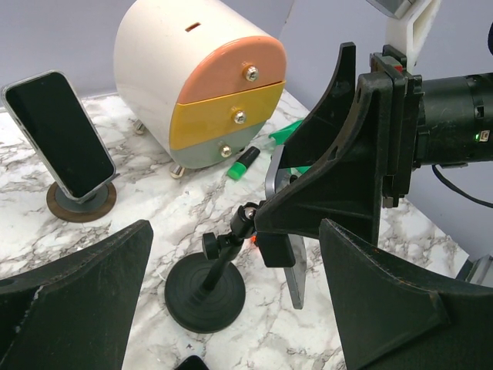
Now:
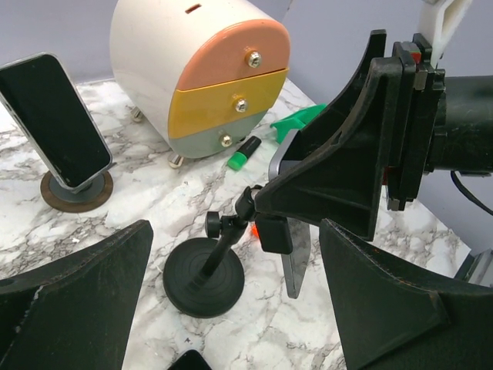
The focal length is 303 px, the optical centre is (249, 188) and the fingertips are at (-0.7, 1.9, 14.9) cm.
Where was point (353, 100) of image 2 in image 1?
[333, 108]
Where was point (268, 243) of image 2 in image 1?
[270, 258]
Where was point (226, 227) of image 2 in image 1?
[224, 245]
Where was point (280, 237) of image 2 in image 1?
[281, 250]
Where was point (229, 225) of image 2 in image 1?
[227, 243]
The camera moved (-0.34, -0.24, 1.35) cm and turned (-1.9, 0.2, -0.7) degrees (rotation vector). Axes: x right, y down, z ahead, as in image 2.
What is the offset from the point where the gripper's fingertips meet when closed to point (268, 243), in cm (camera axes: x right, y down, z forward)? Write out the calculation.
In image 1: (270, 258)
Lens distortion: small
Without the rotation = (270, 258) rotated by (1.9, -0.2, 0.7) degrees = (268, 248)
Parallax in y = 248 - 243 = 5 px, too small to triangulate
Depth ≈ 23.8 cm
Right of the camera = (x - centre x) × depth / focal length = (268 - 249) × 23.8 / 303 = 1.5 cm
Down from the camera = (y - centre y) × depth / focal length = (243 - 188) × 23.8 / 303 = 4.3 cm
Offset = (right, down, depth) - fingertips = (1.5, 4.3, 23.8) - (-0.7, 1.9, 14.9) = (2.2, 2.4, 8.9) cm
Would the fingertips close on that exact spot? no
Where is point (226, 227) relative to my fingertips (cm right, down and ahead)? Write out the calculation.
In image 1: (224, 245)
Lens distortion: small
Without the rotation = (224, 245) rotated by (1.9, -0.2, 0.7) degrees = (222, 234)
Parallax in y = 234 - 227 = 7 px, too small to triangulate
Depth ≈ 29.1 cm
Right of the camera = (x - centre x) × depth / focal length = (226 - 249) × 29.1 / 303 = -2.2 cm
Down from the camera = (y - centre y) × depth / focal length = (227 - 188) × 29.1 / 303 = 3.7 cm
Offset = (right, down, depth) - fingertips = (-2.2, 3.7, 29.1) - (-0.7, 1.9, 14.9) = (-1.5, 1.8, 14.2) cm
Would the fingertips close on that exact spot? no
